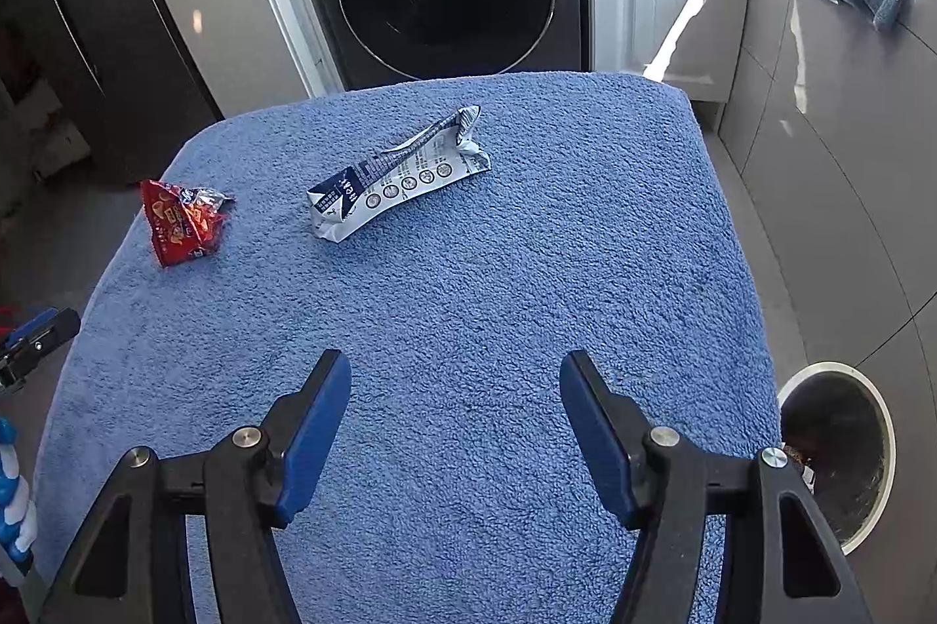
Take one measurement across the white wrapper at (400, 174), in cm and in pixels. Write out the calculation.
True size ≈ 12.0 cm
Edge pixels: (311, 218), (472, 140)
Size in the image = √((472 − 311)² + (218 − 140)²) = 179 px
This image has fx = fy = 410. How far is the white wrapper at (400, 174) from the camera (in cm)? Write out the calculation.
Depth = focal length × true size ÷ size in the image = 410 × 12.0 ÷ 179 = 27.5 cm
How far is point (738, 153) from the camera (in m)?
0.858
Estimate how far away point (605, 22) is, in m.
0.784
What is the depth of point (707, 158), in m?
0.274
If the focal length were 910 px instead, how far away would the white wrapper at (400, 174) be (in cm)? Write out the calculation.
Depth = focal length × true size ÷ size in the image = 910 × 12.0 ÷ 179 = 61.0 cm
